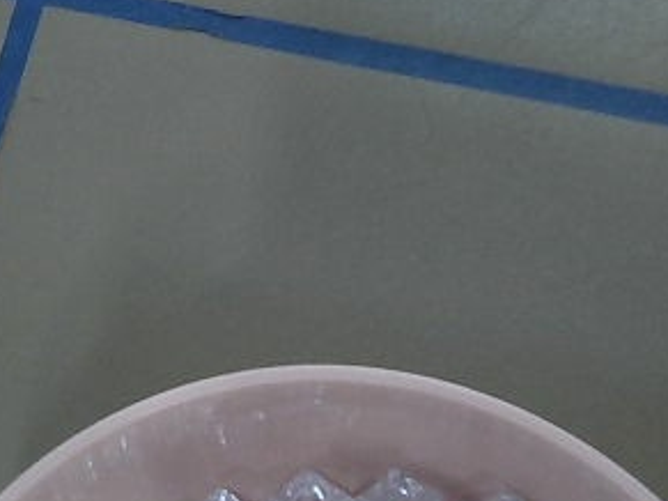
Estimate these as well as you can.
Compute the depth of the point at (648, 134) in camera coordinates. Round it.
34 cm
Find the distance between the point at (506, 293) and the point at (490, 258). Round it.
1 cm
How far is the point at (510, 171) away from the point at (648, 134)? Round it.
4 cm
